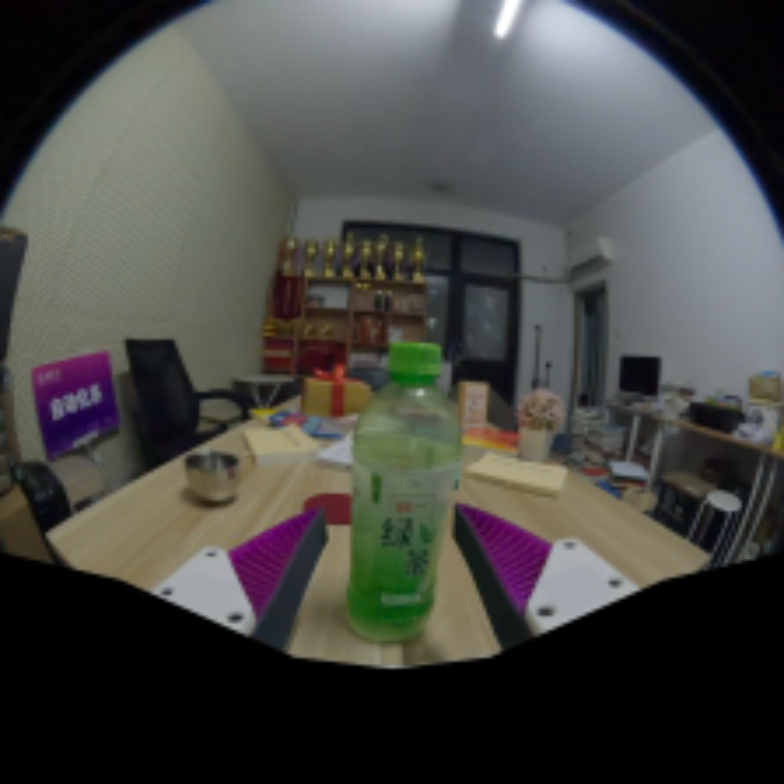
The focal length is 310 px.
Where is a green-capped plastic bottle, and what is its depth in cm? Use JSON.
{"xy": [407, 491], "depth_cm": 13.0}
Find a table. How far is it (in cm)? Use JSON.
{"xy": [159, 519], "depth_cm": 25.9}
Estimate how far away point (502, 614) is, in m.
0.074
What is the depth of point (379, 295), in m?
3.290
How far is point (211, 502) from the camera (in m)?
0.339
